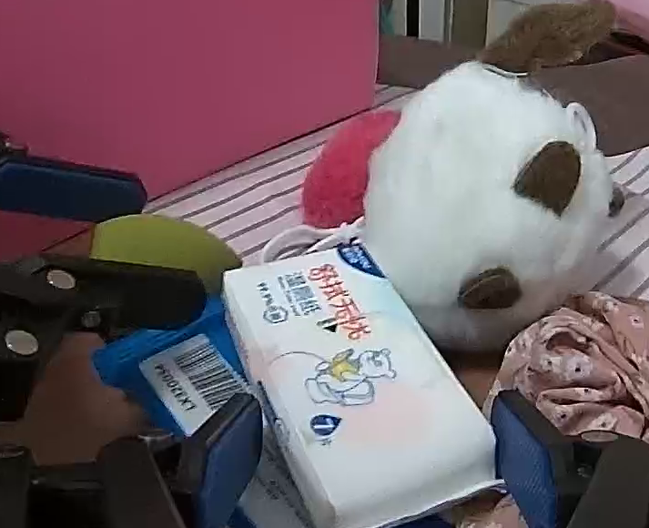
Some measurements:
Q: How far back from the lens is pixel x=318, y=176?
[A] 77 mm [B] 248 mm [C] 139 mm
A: [B] 248 mm
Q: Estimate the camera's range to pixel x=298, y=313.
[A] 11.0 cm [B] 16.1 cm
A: [B] 16.1 cm
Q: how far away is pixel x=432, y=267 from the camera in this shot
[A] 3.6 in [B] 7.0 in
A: [B] 7.0 in
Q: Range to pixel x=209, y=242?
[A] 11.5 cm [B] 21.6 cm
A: [B] 21.6 cm
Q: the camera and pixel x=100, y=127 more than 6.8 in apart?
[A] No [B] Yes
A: [B] Yes
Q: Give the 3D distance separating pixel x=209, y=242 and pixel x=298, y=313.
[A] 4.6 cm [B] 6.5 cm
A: [B] 6.5 cm
